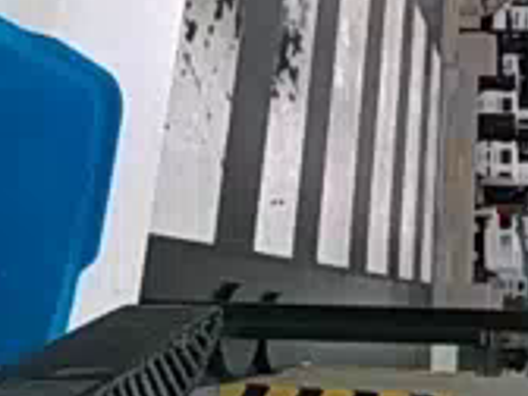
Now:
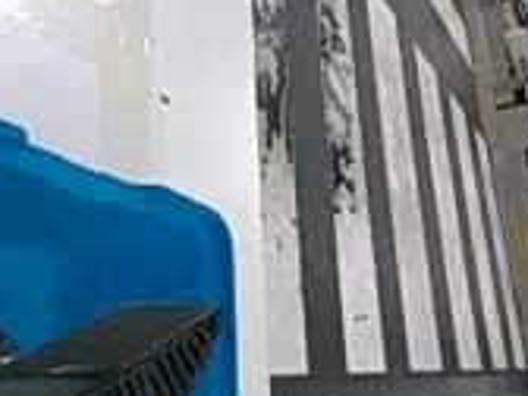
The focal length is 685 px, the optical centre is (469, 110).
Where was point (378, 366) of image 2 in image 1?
[285, 250]
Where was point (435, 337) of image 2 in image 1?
[347, 236]
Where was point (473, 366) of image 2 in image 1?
[378, 269]
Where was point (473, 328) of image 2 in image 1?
[386, 235]
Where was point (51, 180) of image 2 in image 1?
out of view
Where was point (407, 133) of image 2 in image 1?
[363, 34]
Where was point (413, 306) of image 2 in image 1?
[332, 202]
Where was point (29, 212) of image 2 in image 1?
out of view
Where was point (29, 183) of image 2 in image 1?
out of view
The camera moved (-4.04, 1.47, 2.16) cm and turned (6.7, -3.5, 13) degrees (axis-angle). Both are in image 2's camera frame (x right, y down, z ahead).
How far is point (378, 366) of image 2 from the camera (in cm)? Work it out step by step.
Match in image 1: (285, 250)
Lens distortion: small
Corrected for the turn = (285, 250) rotated by (-6.7, 3.5, -13) degrees = (369, 367)
Parallax in x = 369 - 378 = -9 px, too small to triangulate
Depth by eye ≈ 284.4 cm
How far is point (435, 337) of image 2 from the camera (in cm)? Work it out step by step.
Match in image 1: (347, 236)
Lens distortion: small
Corrected for the turn = (347, 236) rotated by (-6.7, 3.5, -13) degrees = (428, 339)
Parallax in x = 428 - 435 = -7 px, too small to triangulate
Depth by eye ≈ 369.9 cm
